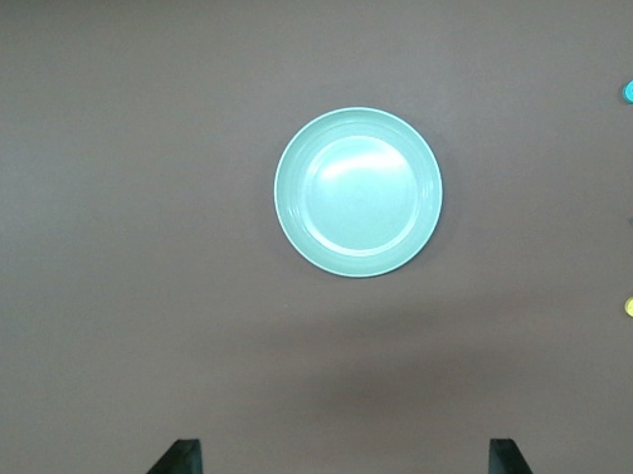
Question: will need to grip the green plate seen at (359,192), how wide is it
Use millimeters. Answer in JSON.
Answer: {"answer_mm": 197}

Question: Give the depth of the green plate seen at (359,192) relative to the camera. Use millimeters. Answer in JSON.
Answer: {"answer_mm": 585}

